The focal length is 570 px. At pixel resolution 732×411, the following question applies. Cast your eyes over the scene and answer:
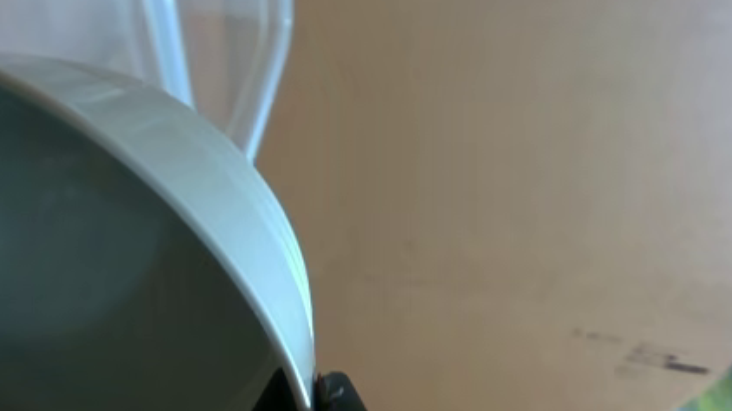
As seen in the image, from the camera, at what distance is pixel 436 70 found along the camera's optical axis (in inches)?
23.22

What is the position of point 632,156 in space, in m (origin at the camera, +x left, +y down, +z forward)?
(-0.291, -0.054, 0.649)

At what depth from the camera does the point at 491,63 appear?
0.579 m

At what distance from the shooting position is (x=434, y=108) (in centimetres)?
62.5

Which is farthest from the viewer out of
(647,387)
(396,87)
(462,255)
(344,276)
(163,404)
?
(647,387)

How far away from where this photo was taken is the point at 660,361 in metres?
0.943

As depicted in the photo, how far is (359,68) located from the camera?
0.597 meters

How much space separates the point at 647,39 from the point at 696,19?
40 millimetres

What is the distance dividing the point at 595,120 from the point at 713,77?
10.9 centimetres

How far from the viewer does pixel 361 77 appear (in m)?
0.606

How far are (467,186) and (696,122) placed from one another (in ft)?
0.801

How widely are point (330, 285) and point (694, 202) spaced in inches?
19.67

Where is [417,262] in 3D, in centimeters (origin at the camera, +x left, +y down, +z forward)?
(-7.1, 8.2, 82.8)

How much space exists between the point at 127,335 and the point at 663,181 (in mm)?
668

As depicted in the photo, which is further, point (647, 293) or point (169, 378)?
point (647, 293)

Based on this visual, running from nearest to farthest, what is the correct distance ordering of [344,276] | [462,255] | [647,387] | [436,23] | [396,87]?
[436,23] → [396,87] → [462,255] → [344,276] → [647,387]

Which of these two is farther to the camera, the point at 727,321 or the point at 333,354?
the point at 333,354

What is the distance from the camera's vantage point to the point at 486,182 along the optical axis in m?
0.698

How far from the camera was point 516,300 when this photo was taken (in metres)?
0.867

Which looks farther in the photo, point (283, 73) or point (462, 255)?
point (462, 255)

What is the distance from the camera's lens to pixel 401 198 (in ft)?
2.409

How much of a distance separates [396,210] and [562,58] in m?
0.283

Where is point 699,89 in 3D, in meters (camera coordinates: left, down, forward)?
(-0.325, -0.114, 0.581)
